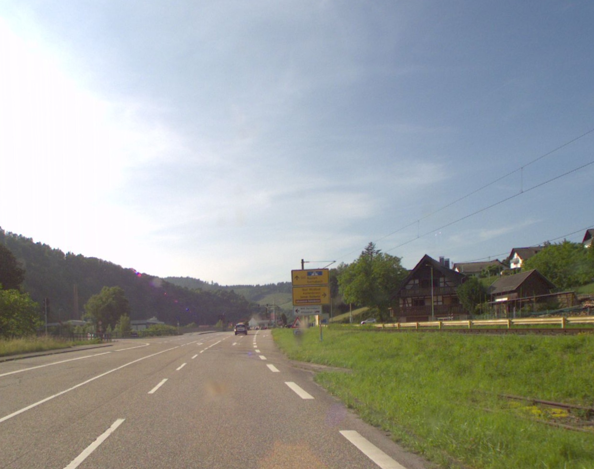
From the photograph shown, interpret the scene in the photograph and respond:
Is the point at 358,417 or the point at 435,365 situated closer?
the point at 358,417

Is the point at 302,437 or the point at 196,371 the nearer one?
the point at 302,437

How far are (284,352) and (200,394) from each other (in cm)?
1463

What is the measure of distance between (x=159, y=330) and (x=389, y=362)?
61.2 meters

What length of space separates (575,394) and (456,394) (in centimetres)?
232

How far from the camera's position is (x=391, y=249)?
83.5m

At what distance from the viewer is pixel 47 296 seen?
29062 mm

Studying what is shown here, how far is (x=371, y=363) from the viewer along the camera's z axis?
15.4 metres

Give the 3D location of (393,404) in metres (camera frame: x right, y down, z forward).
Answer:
(1.51, 2.69, 7.50)

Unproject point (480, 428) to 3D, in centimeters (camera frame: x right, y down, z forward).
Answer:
(210, 225, 560)

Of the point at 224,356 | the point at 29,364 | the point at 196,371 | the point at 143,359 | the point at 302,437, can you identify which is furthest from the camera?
the point at 224,356

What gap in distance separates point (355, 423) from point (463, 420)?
143 cm

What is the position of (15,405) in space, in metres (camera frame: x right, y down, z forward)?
(-5.06, 2.96, 7.22)

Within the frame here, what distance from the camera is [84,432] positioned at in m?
5.51

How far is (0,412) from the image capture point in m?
6.66

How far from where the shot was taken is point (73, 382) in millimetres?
10691

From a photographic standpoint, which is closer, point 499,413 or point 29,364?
point 499,413

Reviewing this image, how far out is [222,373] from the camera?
13363mm

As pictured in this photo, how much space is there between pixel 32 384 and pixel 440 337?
525 inches

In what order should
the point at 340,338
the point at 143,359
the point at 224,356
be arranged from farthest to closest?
the point at 340,338
the point at 224,356
the point at 143,359

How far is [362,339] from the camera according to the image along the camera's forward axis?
22.4 m

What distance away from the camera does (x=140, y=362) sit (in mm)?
16835

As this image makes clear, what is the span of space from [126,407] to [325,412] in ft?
11.3
